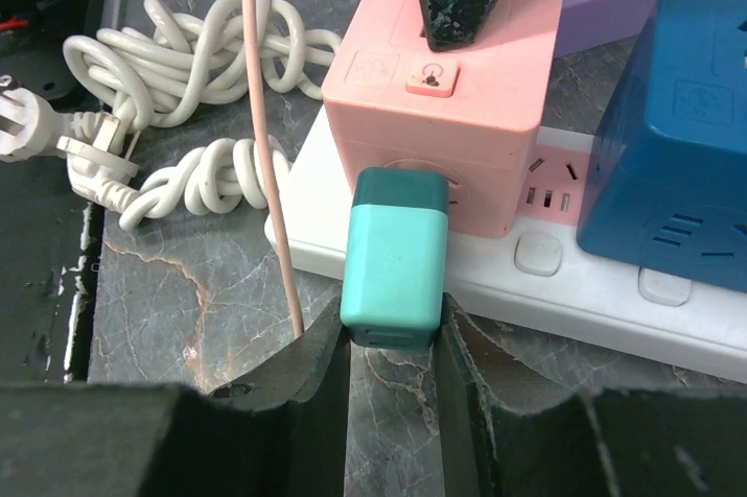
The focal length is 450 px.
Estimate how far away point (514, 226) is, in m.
0.162
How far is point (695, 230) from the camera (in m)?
0.124
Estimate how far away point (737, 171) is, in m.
0.104
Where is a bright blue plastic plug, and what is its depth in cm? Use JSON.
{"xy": [713, 204], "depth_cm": 11.4}
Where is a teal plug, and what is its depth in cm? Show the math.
Position in the image: (396, 247)
Edges: (346, 254), (444, 263)
Span in the image = √((444 - 346)² + (263 - 254)²) = 98 px
True span ≈ 2.5 cm
Depth = focal length × true span / span in the image = 450 × 2.5 / 98 = 11.5 cm
